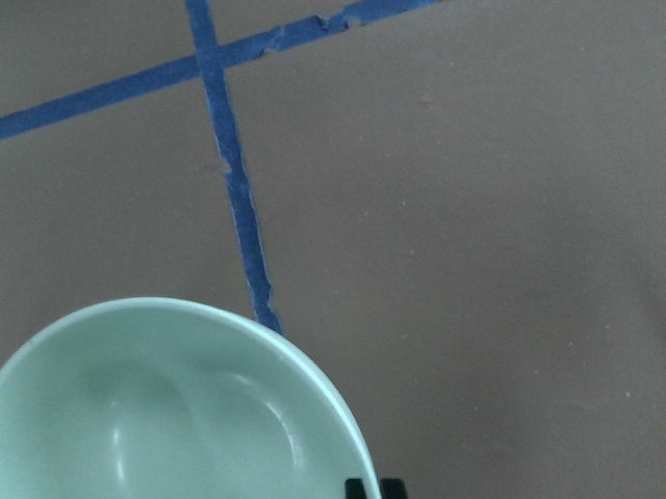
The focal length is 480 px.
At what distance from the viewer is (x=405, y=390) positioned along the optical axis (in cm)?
18.3

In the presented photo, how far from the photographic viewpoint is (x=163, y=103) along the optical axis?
20.3cm

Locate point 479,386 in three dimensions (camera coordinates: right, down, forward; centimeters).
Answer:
(5.4, 5.2, 17.9)

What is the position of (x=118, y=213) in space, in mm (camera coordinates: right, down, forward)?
(-92, -15, 205)

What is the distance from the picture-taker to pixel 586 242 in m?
0.175

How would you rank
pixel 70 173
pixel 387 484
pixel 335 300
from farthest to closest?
pixel 70 173
pixel 335 300
pixel 387 484

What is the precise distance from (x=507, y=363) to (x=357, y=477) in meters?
0.069

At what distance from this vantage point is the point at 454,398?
0.592 ft

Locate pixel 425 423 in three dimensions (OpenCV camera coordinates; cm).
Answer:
(3.4, 6.7, 18.2)

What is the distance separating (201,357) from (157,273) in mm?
43

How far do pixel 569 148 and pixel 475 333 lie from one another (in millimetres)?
77

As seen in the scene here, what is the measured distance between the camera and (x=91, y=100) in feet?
0.683

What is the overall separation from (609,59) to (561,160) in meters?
0.040

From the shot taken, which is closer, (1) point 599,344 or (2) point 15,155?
(1) point 599,344

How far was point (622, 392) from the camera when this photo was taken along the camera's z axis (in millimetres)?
171

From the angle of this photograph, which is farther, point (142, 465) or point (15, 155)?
point (15, 155)

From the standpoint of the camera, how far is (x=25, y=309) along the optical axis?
21.1 cm

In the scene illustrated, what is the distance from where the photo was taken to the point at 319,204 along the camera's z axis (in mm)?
191

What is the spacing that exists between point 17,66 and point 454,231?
0.671ft

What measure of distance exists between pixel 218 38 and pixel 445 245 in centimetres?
12.6

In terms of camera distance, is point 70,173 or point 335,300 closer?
point 335,300

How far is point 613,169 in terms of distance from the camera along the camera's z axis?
0.174 meters

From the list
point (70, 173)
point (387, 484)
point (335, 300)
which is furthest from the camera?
point (70, 173)
